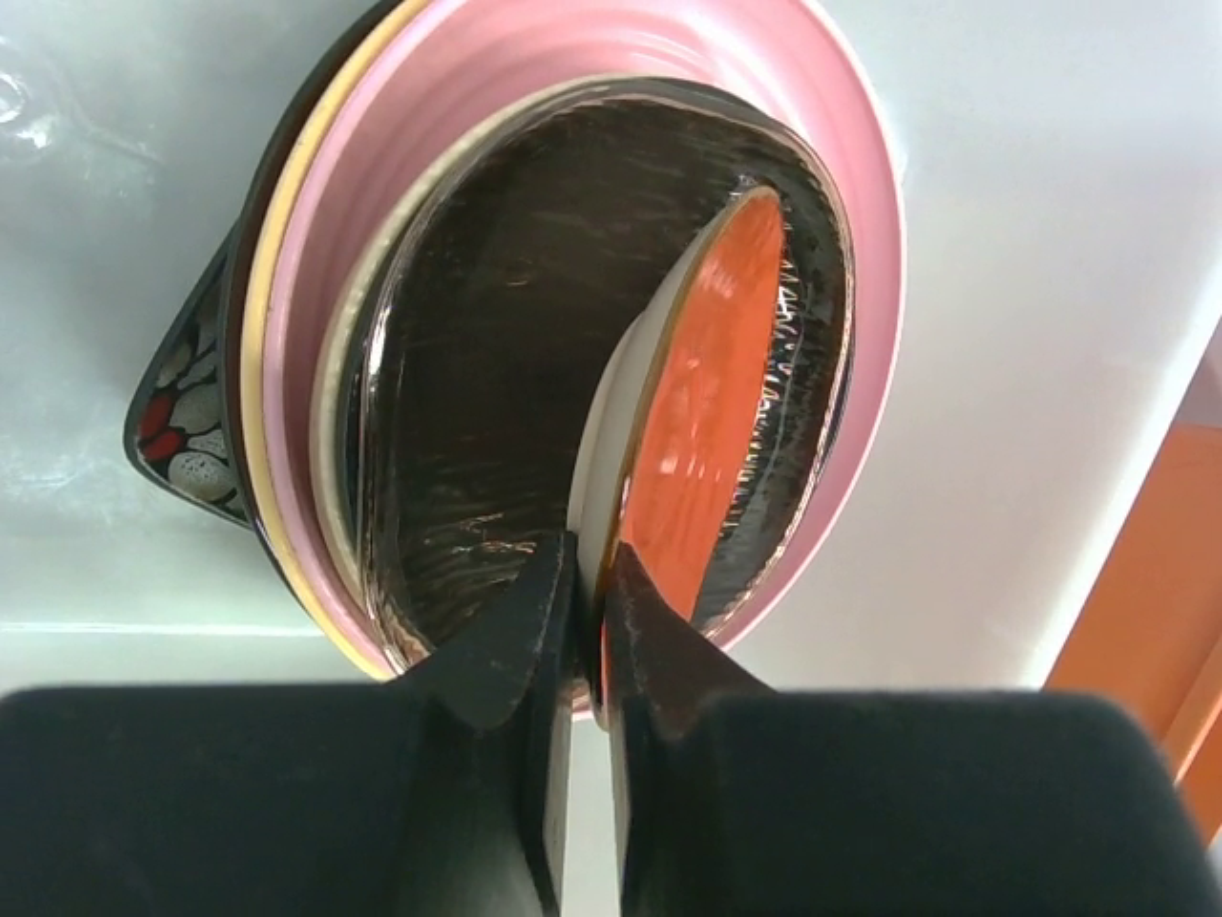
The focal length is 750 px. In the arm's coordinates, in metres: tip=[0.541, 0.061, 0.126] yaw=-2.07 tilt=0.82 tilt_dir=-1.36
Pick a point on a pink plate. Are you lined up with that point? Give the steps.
Pink plate: pixel (464, 58)
Going straight down, the gripper lands at: (532, 521)
Error right in the picture ≈ 0.001 m
Error up in the picture ≈ 0.092 m
Picture right, in the arm's axes = (cos(yaw), sin(yaw)) = (cos(-2.07), sin(-2.07)) = (-0.479, -0.878)
Picture up, in the arm's axes = (-sin(yaw), cos(yaw)) = (0.878, -0.479)
Move = error right × picture right + error up × picture up = 0.001 × (-0.479, -0.878) + 0.092 × (0.878, -0.479) = (0.080, -0.045) m
Target = tip + move = (0.541, 0.061) + (0.080, -0.045) = (0.621, 0.016) m
Distance to move = √(0.080² + (-0.045)²) = 0.092 m
Lined up (within 0.02 m)? 0.092 ≥ 0.02, so no
